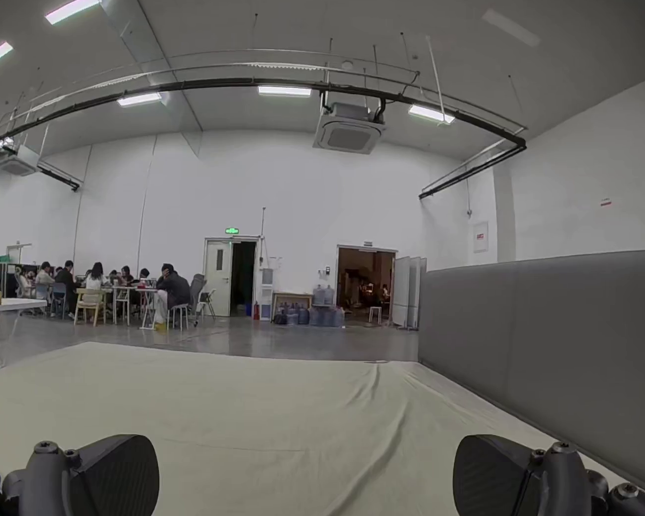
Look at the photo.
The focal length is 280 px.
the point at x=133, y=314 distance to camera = 4.85 meters
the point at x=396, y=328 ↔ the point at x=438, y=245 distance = 2.66 meters
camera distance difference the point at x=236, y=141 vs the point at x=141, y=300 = 2.28 meters
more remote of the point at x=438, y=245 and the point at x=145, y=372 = The point at x=438, y=245
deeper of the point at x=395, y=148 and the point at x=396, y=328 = The point at x=395, y=148
